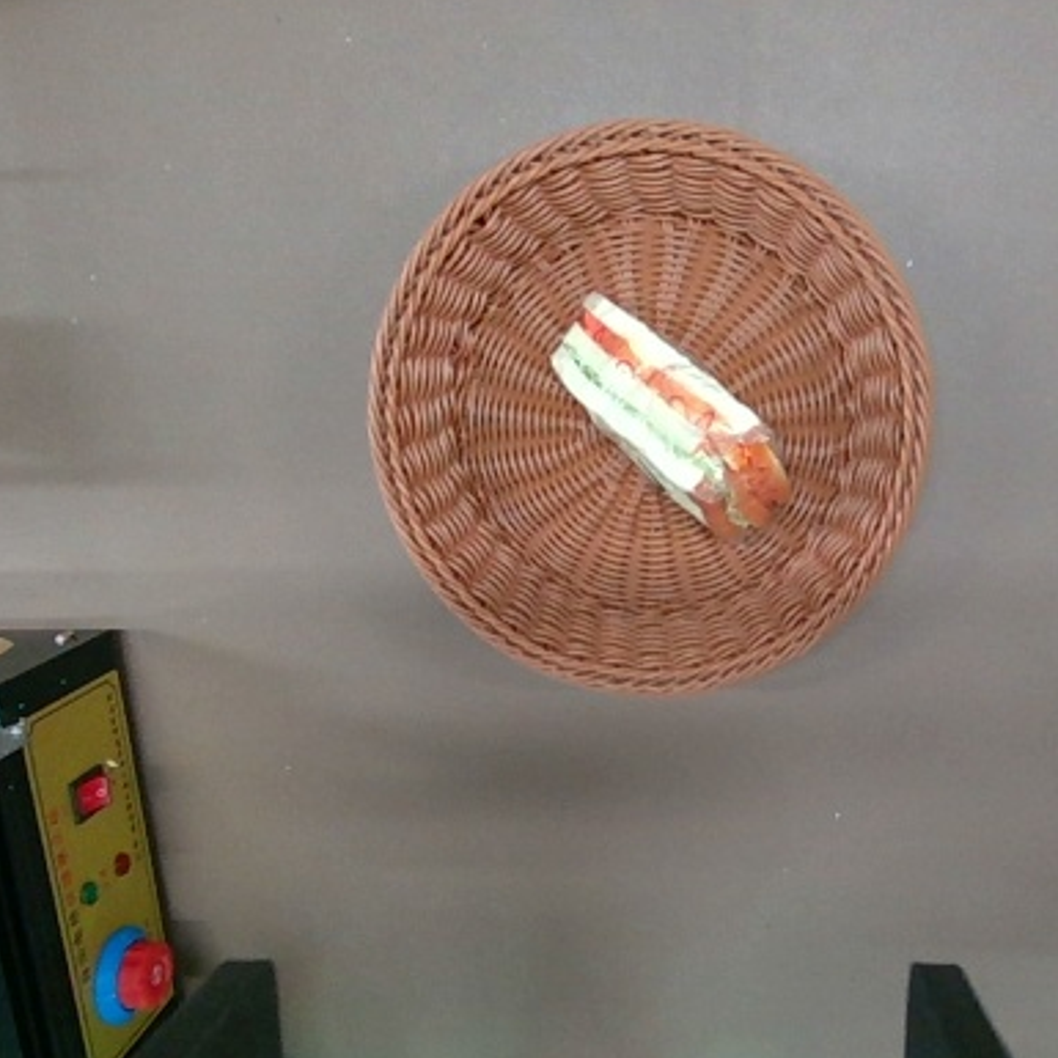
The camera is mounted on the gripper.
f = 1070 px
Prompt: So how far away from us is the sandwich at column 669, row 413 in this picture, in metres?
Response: 0.501 m

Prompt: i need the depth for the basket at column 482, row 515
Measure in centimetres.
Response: 60.9 cm

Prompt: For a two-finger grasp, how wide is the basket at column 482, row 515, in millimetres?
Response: 293 mm

